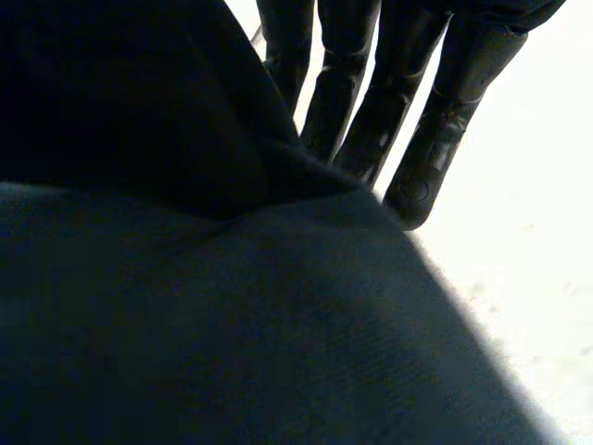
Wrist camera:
excess range of the spot at (542,118) relative to the spot at (578,361) - 127 mm
the spot at (506,224) range from camera - 567 mm
the spot at (590,147) range from camera - 553 mm
lens-to-spot at (498,180) distance - 596 mm
distance between the spot at (578,361) and the spot at (573,63) - 476 mm
the spot at (549,258) depth value - 526 mm
distance camera to the spot at (573,63) - 607 mm
